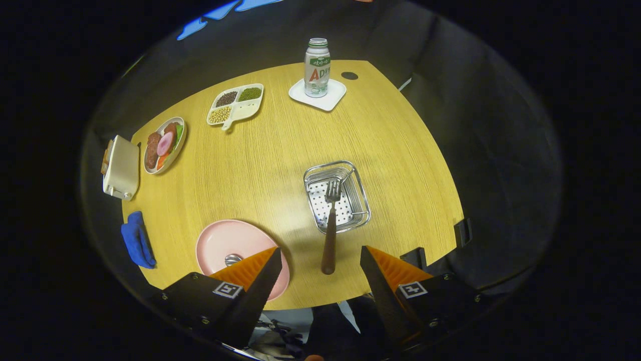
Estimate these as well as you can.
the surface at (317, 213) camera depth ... 30.9 cm
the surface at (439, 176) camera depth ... 35.8 cm
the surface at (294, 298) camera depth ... 25.7 cm
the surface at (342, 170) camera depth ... 31.5 cm
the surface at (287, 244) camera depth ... 29.1 cm
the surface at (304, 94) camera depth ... 40.1 cm
